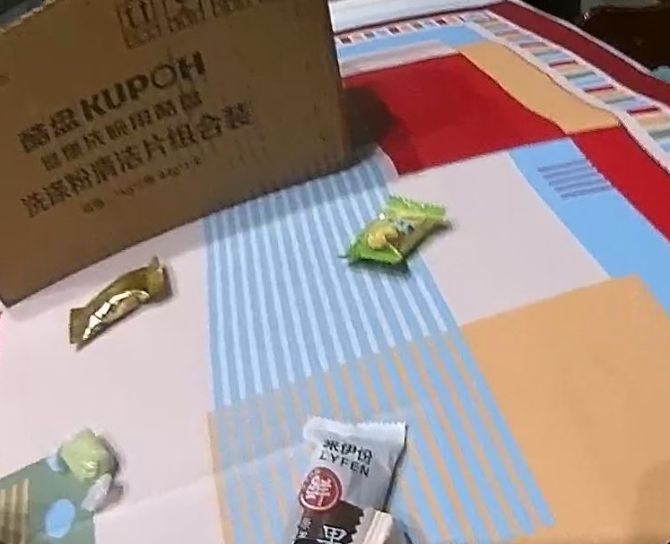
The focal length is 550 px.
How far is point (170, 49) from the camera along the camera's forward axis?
0.811 ft

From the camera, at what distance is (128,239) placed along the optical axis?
30.7cm

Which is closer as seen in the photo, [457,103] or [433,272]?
[433,272]

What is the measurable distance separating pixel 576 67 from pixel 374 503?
1.203ft

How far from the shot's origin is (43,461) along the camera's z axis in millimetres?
216

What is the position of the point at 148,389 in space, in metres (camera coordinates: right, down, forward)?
(-0.083, 0.046, 0.228)

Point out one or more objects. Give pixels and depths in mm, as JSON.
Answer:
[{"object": "white-and-black stick packet", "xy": [343, 486], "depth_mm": 155}]

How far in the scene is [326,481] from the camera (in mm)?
155

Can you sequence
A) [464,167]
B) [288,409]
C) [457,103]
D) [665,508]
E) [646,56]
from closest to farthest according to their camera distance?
[665,508] → [288,409] → [464,167] → [457,103] → [646,56]

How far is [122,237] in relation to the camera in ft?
1.00

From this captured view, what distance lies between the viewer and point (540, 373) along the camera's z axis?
184 millimetres

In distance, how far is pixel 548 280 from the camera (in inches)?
8.56

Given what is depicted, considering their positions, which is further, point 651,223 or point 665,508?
point 651,223

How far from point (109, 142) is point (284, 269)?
118mm

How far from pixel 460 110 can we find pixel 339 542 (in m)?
0.29

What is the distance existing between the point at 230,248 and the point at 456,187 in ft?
0.39

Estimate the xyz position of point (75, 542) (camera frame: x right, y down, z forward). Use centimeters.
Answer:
(-10.8, 9.4, 18.1)

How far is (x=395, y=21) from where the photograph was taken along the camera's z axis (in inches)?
22.13
